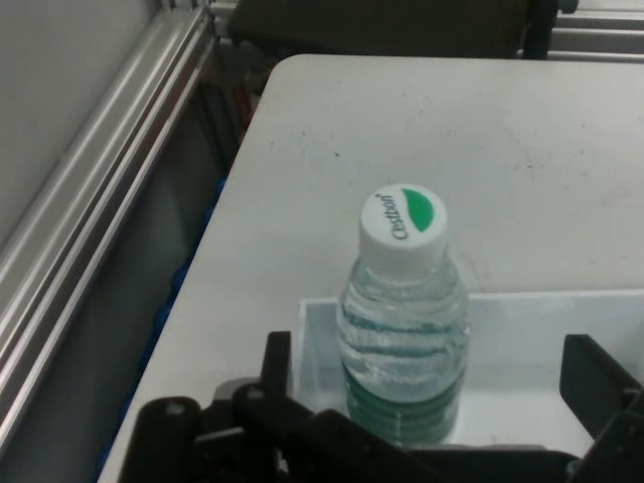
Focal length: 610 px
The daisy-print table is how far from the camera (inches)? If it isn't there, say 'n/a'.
n/a
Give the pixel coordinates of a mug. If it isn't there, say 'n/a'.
n/a
